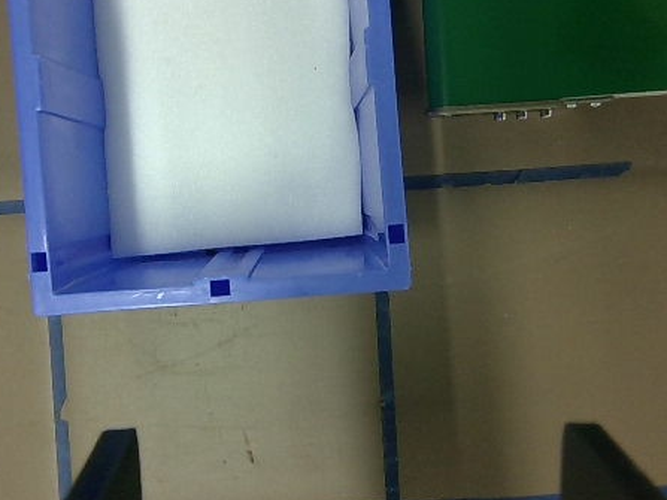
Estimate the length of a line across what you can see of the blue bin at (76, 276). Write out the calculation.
Real span ~ 19.6 cm
Edge pixels: (16, 77), (391, 50)
Apparent span = sqrt((391 - 16)**2 + (77 - 50)**2) = 376 px
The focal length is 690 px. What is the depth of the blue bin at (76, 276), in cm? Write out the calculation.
Depth = focal length * real span / apparent span = 690 * 19.6 / 376 = 36.0 cm
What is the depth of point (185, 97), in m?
0.462
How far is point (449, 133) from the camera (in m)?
0.493
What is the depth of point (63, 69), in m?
0.396
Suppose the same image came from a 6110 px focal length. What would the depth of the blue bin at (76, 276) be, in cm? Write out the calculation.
Depth = focal length * real span / apparent span = 6110 * 19.6 / 376 = 318.5 cm
